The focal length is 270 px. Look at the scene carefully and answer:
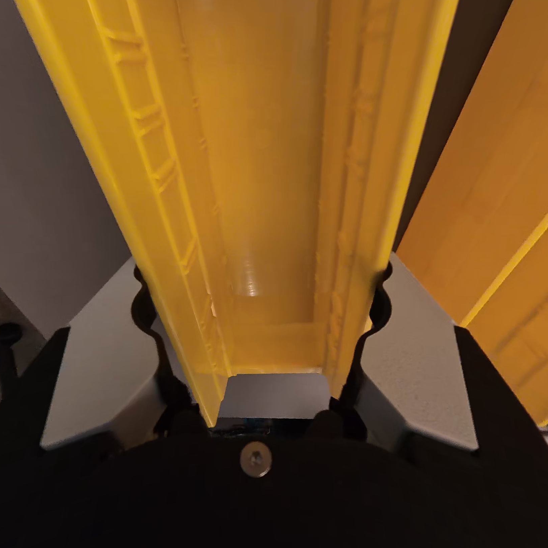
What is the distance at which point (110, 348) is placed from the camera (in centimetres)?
7.6

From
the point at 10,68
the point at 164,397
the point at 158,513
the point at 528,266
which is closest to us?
the point at 158,513

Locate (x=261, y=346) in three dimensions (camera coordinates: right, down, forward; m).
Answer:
(-0.012, 0.065, 0.245)

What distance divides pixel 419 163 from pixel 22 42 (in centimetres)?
24.8

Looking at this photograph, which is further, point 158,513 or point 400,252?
point 400,252

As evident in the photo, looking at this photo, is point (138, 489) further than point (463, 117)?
No

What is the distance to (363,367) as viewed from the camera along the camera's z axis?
0.072 meters

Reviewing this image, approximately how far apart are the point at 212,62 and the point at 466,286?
177 millimetres

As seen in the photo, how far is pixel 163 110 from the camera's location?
0.381 feet

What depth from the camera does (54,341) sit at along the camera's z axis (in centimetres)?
7.7

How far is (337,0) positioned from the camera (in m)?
0.122

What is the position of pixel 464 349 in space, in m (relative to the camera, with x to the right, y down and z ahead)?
(0.053, 0.021, 0.078)

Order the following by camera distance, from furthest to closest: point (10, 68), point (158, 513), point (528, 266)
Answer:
1. point (528, 266)
2. point (10, 68)
3. point (158, 513)

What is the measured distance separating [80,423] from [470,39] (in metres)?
0.231

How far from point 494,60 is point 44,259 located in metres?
0.348

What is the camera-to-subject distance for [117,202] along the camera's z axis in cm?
9.2

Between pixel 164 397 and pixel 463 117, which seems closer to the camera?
pixel 164 397

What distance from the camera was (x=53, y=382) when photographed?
0.066 meters

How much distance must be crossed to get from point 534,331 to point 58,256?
1.248ft

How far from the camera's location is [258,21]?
13.7cm

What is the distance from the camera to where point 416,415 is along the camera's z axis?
0.062 metres

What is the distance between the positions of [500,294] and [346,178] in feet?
0.597

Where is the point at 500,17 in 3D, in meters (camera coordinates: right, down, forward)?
(0.114, -0.130, 0.139)
